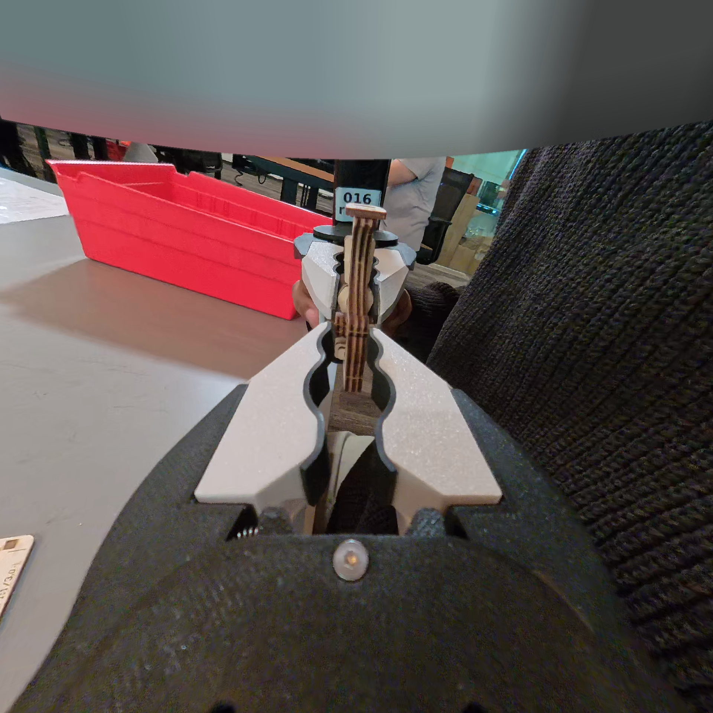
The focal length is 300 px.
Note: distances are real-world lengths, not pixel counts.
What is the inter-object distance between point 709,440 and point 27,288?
48.6 centimetres

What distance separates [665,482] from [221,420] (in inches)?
5.20

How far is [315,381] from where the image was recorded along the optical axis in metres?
0.100

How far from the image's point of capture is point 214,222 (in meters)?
0.322

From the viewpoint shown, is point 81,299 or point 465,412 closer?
point 465,412

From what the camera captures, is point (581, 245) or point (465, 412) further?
point (581, 245)

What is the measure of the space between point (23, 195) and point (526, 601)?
754mm

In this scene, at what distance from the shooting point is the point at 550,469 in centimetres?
12.9

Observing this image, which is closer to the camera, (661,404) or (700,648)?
(700,648)

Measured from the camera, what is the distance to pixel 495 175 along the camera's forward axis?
4.818 meters

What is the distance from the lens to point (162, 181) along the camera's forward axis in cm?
47.0

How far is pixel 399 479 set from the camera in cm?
7.0

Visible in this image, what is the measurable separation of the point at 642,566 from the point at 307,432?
109 millimetres

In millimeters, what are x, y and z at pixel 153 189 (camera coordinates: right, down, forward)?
(-309, -254, 455)

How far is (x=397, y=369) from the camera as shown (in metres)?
0.102

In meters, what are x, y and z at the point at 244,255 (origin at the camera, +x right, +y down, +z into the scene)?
(-0.128, -0.115, 0.342)

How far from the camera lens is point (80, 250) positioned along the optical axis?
38.6 centimetres

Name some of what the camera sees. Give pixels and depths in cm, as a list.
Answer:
- pale wooden sheet (11,567): 13.6 cm
- grey table (116,386): 23.5 cm
